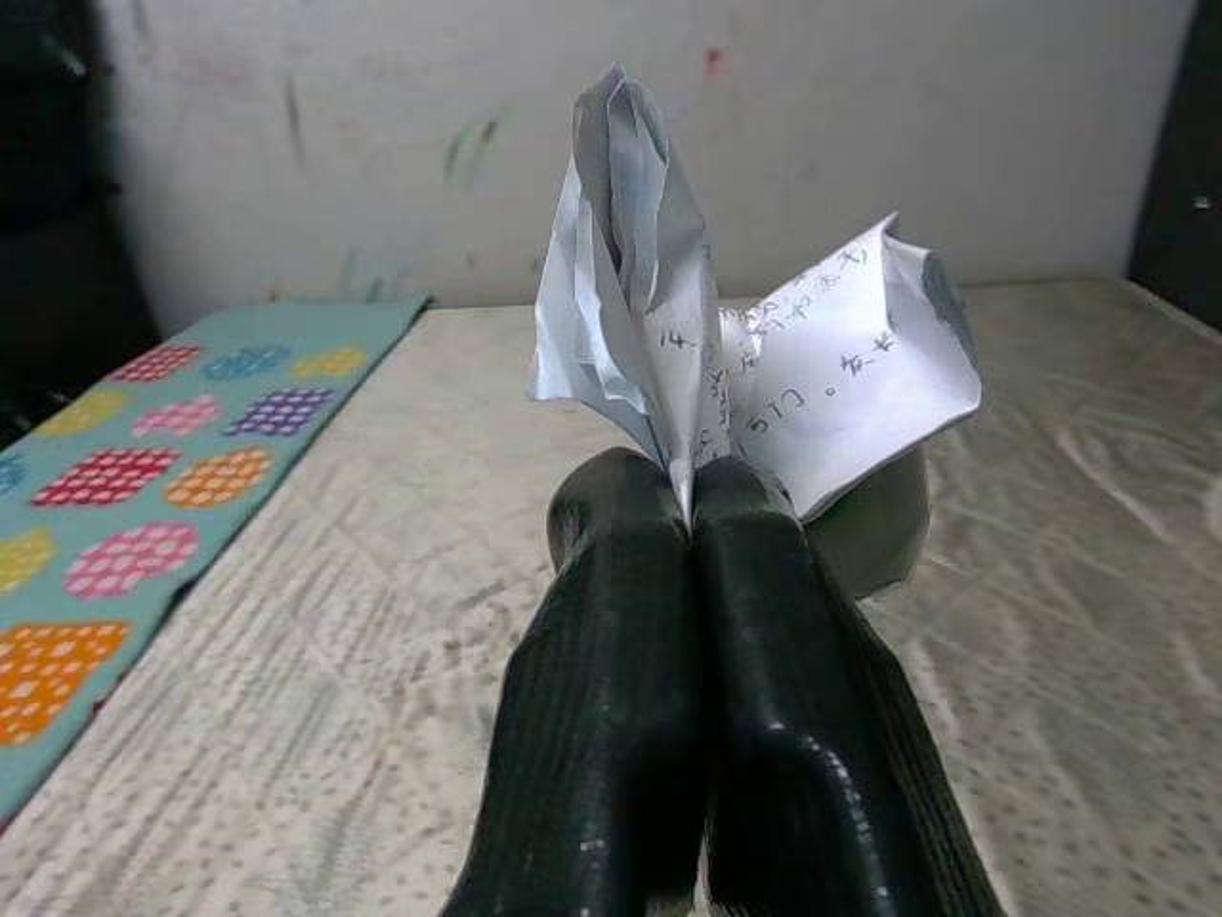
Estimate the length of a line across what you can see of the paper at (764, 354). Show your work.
Actual size ≈ 6.2 cm
Endpoints: (552, 237), (920, 440)
Size in the image = √((920 − 552)² + (440 − 237)²) = 420 px
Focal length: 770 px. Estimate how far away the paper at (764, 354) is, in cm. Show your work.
Distance from the camera = focal length × actual size / size in the image = 770 × 6.2 / 420 = 11.4 cm
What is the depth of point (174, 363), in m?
1.250
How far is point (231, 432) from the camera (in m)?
1.038
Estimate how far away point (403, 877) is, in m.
0.490
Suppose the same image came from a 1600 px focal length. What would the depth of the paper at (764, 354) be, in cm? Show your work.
Distance from the camera = focal length × actual size / size in the image = 1600 × 6.2 / 420 = 23.6 cm
